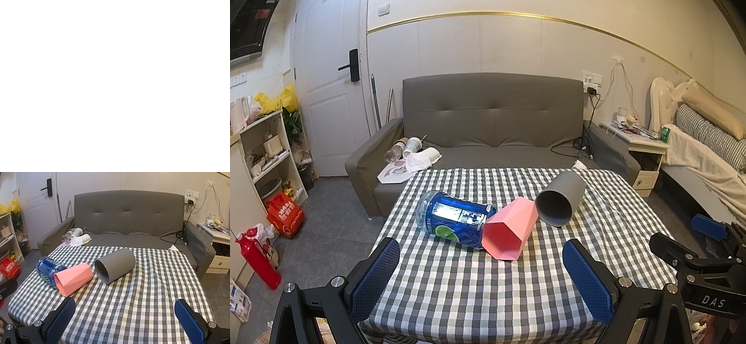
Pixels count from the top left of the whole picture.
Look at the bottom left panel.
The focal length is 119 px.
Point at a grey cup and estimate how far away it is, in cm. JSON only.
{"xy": [115, 267], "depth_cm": 30.1}
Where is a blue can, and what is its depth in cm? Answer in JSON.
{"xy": [48, 267], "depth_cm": 27.6}
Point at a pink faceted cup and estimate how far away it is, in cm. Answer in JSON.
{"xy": [73, 276], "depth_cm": 27.0}
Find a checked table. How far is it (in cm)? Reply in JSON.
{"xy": [145, 308], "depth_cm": 25.5}
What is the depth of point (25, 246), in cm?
149.7
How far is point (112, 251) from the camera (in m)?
0.47
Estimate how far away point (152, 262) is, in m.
0.39
